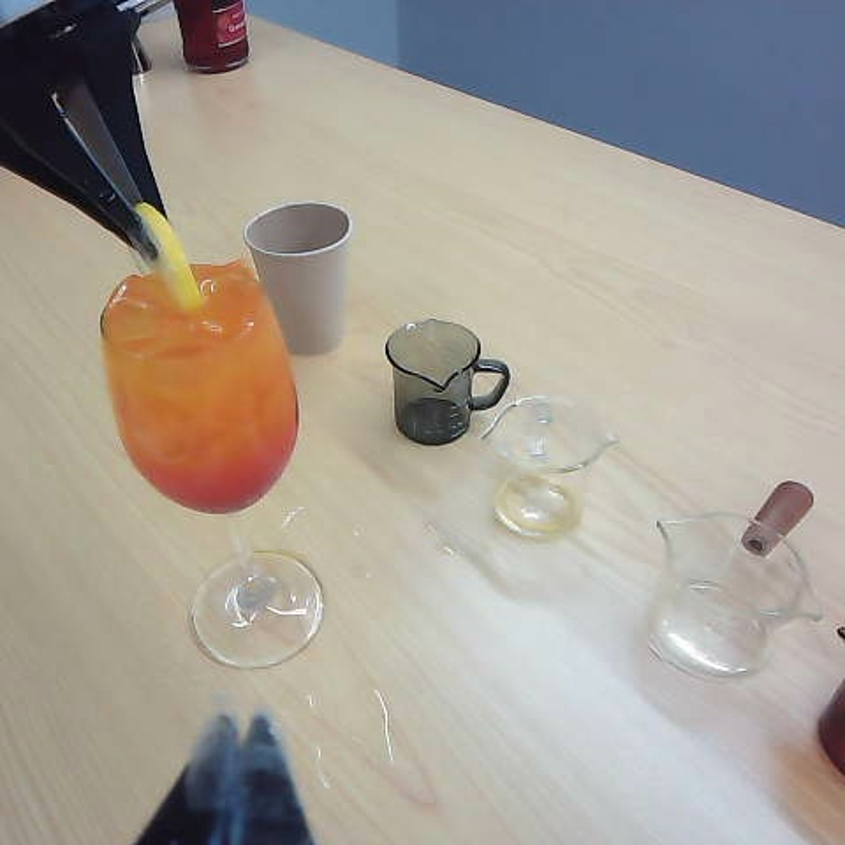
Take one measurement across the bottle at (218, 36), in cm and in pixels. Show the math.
Real size ~ 8.5 cm
Edge pixels: (182, 36), (247, 36)
Size in the image = 247 - 182 = 65 px
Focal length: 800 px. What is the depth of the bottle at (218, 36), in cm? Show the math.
Distance from the camera = focal length * real size / size in the image = 800 * 8.5 / 65 = 104.6 cm
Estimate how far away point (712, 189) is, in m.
0.731
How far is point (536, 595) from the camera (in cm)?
43.5
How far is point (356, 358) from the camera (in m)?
0.601
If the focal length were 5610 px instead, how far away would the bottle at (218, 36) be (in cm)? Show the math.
Distance from the camera = focal length * real size / size in the image = 5610 * 8.5 / 65 = 733.6 cm
